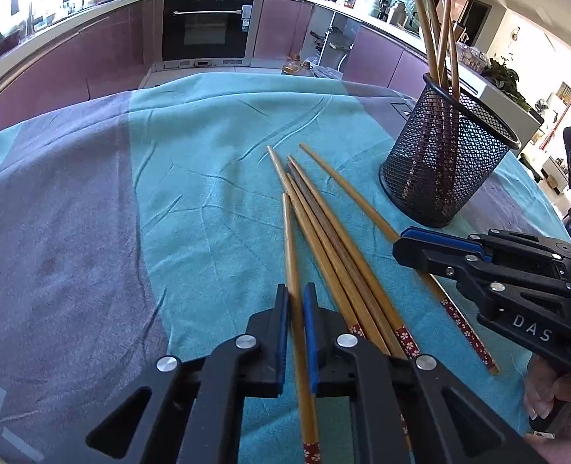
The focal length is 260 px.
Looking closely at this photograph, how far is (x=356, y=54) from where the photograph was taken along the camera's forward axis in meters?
1.07

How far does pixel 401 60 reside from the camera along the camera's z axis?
30.57 inches

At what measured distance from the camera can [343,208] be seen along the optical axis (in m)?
0.17

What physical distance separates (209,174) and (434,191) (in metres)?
0.15

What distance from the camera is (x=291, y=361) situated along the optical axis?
106 mm

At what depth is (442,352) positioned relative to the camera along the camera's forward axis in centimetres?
11.9

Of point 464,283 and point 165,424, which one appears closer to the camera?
point 165,424

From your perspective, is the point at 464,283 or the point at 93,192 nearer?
the point at 464,283

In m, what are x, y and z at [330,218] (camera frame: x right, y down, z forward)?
(0.028, -0.008, 0.158)

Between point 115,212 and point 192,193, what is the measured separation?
52mm

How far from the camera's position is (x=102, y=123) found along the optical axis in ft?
0.53

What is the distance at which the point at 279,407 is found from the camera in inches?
3.66

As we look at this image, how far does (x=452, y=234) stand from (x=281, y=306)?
16.3cm

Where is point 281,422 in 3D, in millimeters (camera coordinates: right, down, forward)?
(-2, 82, 89)

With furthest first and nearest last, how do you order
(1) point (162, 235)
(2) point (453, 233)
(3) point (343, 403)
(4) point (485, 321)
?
1. (2) point (453, 233)
2. (1) point (162, 235)
3. (3) point (343, 403)
4. (4) point (485, 321)

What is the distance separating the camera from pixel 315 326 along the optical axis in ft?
0.29

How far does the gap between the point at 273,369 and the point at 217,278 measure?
0.212 feet

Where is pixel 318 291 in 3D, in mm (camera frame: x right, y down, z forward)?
(17, 31, 130)

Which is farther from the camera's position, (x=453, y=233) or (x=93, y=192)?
(x=453, y=233)

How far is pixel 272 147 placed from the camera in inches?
7.42

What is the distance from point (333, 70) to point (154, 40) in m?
1.50

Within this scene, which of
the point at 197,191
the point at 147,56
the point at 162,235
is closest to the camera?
the point at 162,235

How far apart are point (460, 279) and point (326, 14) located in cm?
193.7
